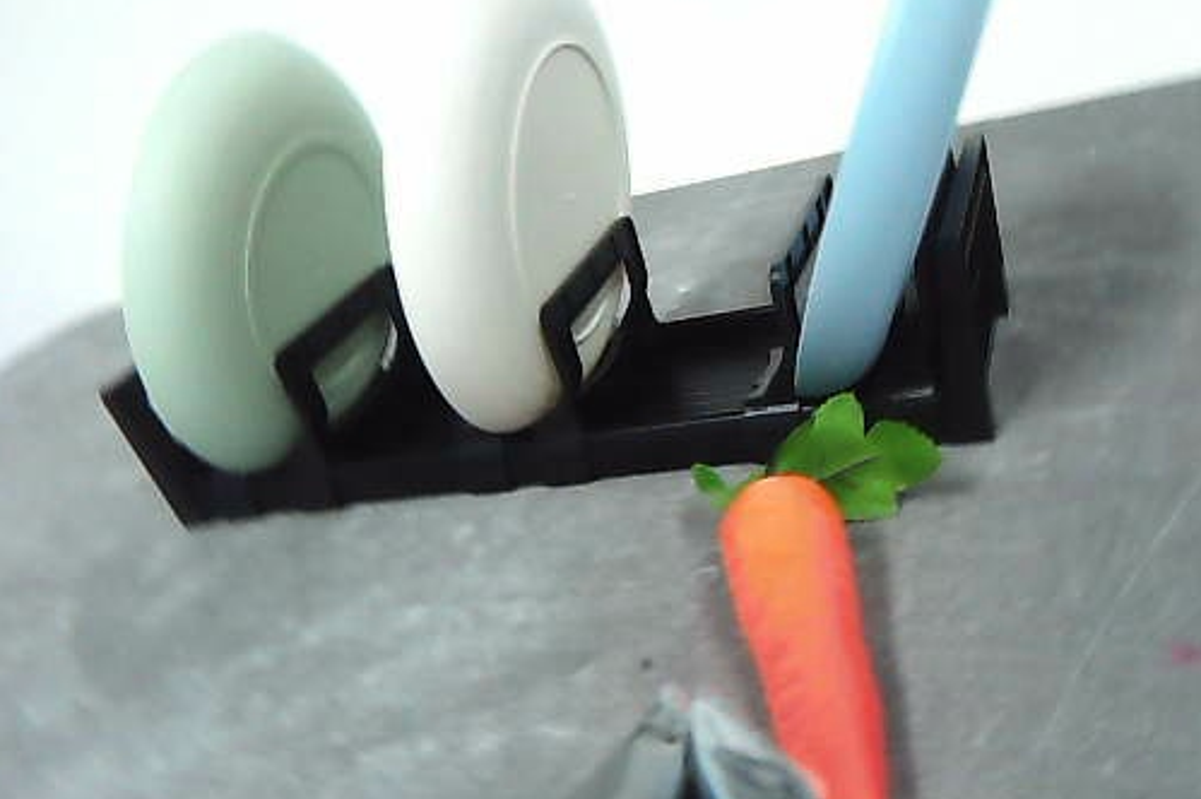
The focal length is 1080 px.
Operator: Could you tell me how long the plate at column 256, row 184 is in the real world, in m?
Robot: 0.166
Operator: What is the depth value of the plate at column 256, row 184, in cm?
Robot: 43.7
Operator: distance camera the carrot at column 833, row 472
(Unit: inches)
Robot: 14.7
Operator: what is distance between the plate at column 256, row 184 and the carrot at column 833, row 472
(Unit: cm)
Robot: 26.1
